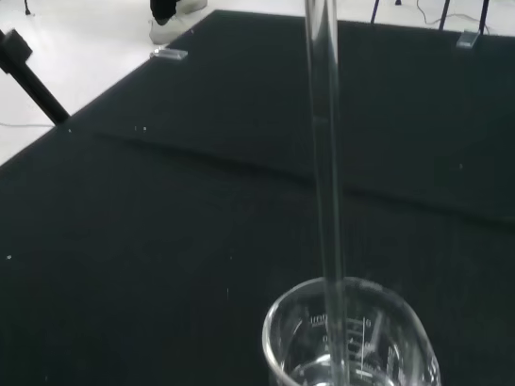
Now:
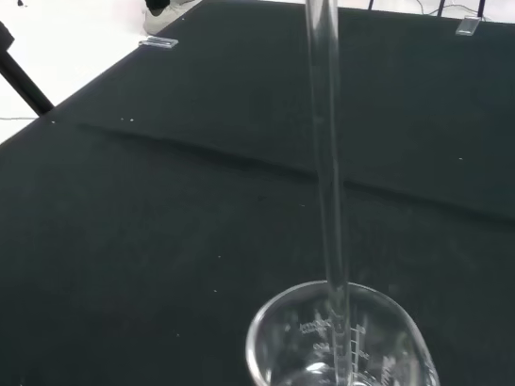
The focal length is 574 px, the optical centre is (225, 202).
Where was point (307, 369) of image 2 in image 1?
[317, 360]
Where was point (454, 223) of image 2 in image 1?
[454, 227]
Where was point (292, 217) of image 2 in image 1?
[300, 221]
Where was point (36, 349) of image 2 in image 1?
[59, 345]
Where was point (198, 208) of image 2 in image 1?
[210, 213]
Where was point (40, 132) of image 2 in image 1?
[57, 140]
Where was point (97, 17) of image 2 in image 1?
[103, 27]
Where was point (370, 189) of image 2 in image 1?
[374, 195]
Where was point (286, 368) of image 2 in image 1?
[298, 359]
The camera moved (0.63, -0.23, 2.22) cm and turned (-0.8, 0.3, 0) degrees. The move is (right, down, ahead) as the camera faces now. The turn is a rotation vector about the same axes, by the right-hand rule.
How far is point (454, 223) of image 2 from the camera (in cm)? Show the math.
Match in image 1: (454, 227)
Lens distortion: small
With the camera's turn undone = (454, 227) rotated by (0.8, -0.3, 0) degrees = (450, 219)
Shift in x = 450 - 454 = -4 px, too small to triangulate
Estimated depth ~ 40.9 cm
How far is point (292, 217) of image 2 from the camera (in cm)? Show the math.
Match in image 1: (300, 221)
Lens distortion: small
With the camera's turn undone = (300, 221) rotated by (0.8, -0.3, 0) degrees = (297, 213)
Shift in x = 297 - 292 = 5 px, too small to triangulate
Estimated depth ~ 43.0 cm
